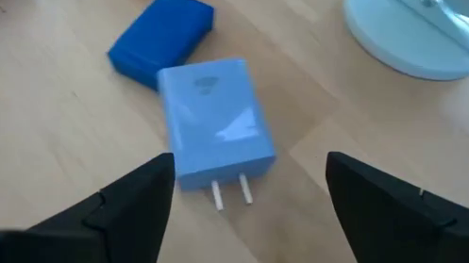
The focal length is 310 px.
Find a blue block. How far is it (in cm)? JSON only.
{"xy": [160, 31], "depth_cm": 17.4}
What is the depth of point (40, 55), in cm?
18.0
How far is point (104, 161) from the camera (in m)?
0.153
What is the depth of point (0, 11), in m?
0.192
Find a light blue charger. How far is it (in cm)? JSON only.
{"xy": [211, 125], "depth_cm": 13.7}
